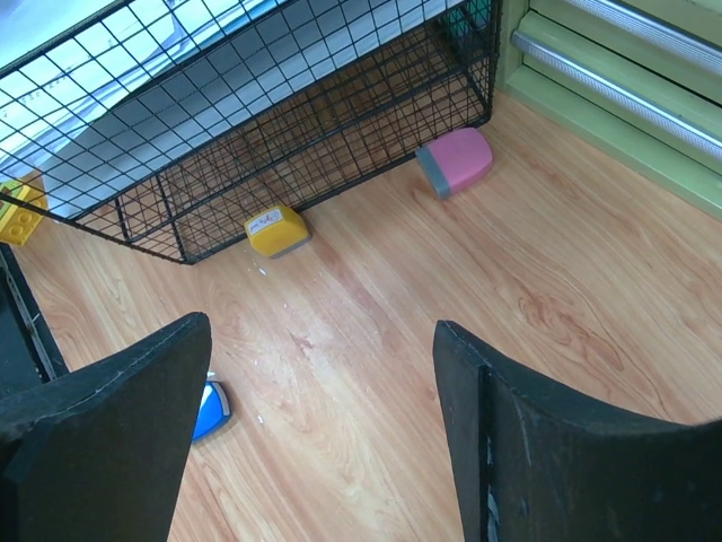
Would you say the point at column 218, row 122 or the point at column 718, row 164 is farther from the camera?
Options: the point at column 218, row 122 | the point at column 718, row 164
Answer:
the point at column 718, row 164
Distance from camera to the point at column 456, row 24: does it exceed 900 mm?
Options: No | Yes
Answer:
No
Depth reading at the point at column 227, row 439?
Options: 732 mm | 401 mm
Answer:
401 mm
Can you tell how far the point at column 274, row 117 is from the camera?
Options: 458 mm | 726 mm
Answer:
458 mm
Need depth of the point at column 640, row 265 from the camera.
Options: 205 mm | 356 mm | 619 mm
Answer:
356 mm
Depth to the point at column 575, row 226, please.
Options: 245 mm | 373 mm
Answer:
373 mm
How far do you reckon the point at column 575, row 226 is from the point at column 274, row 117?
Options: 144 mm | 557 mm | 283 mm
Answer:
283 mm
